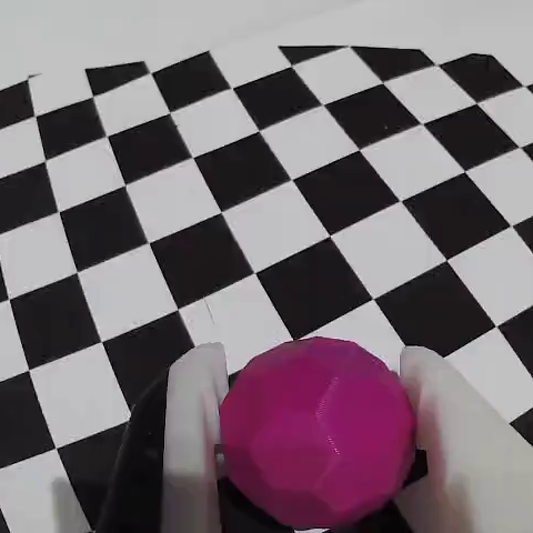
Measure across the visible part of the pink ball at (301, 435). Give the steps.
True span ≈ 3.3 cm
Edge pixels: (223, 449), (414, 417)
Span in the image = √((414 − 223)² + (449 − 417)²) = 194 px
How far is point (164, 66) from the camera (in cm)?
17.6
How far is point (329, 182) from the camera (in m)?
0.15
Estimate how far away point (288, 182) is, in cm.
15.4
